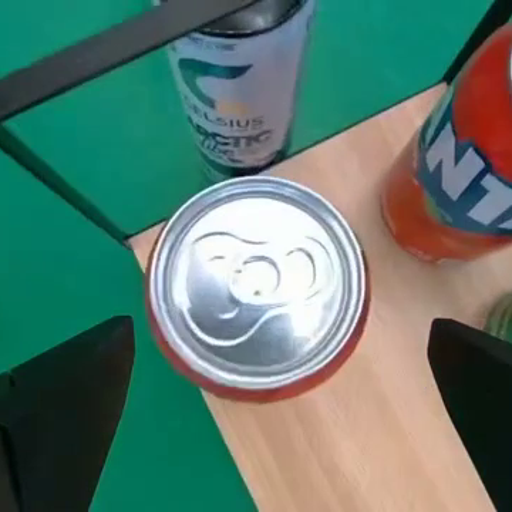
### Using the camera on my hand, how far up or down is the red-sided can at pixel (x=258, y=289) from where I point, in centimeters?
0.8 cm up

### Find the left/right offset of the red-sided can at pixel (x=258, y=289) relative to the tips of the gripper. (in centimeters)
0.7 cm to the left

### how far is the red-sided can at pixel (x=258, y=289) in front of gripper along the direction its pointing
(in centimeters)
1.0 cm

